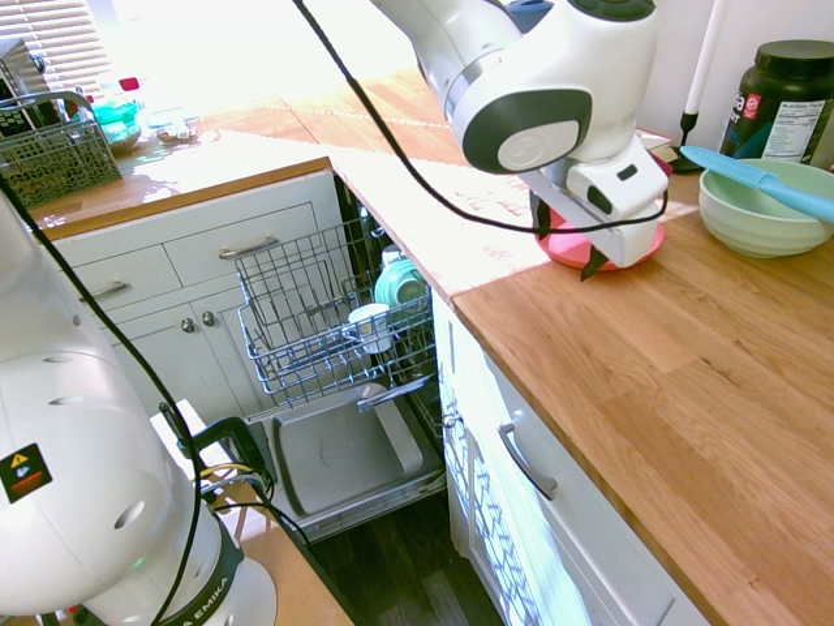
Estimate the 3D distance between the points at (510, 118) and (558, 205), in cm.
21.6
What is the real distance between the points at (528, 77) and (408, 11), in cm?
12.2
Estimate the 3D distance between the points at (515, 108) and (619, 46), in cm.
9.0
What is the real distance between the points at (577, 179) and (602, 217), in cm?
6.3
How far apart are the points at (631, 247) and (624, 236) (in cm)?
1.6
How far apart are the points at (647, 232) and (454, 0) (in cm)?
28.7
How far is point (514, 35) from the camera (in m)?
0.441
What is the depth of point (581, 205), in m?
0.558
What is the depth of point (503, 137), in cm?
41.5
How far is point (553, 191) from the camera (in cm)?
59.2
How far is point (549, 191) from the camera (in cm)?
59.9
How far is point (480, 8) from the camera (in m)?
0.453
